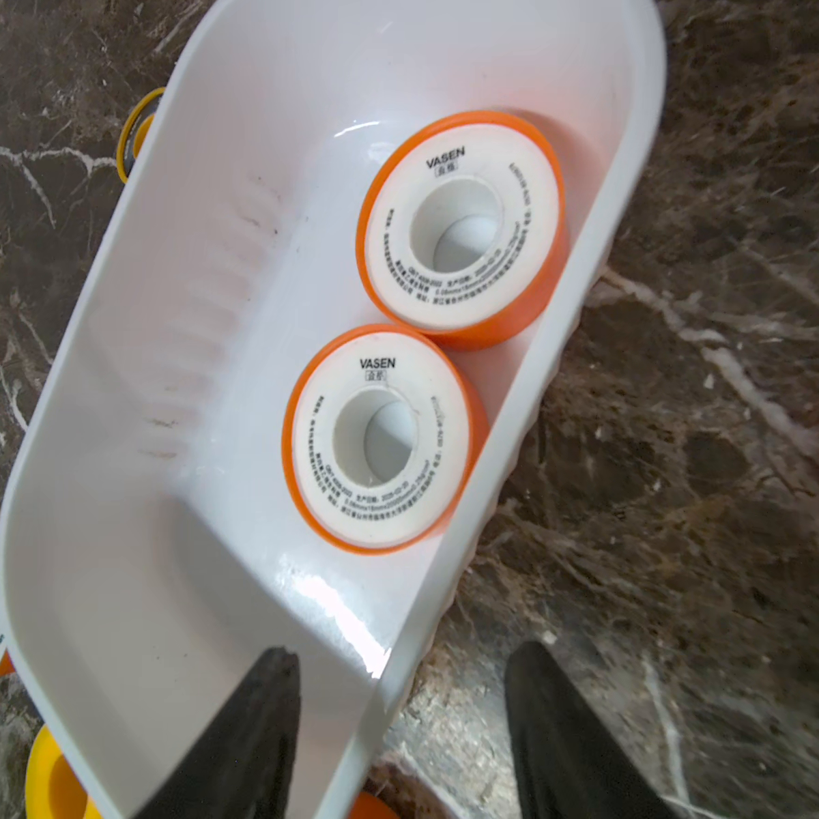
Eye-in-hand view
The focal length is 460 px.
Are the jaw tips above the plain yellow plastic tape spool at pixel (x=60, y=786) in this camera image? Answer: Yes.
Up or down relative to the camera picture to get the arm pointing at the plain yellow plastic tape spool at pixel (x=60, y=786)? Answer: Down.
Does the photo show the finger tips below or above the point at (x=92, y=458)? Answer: Below.
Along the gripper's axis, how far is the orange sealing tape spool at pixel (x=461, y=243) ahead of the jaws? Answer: 11.1 centimeters.
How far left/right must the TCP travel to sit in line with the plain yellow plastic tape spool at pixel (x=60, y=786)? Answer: Left: 15.1 centimeters.
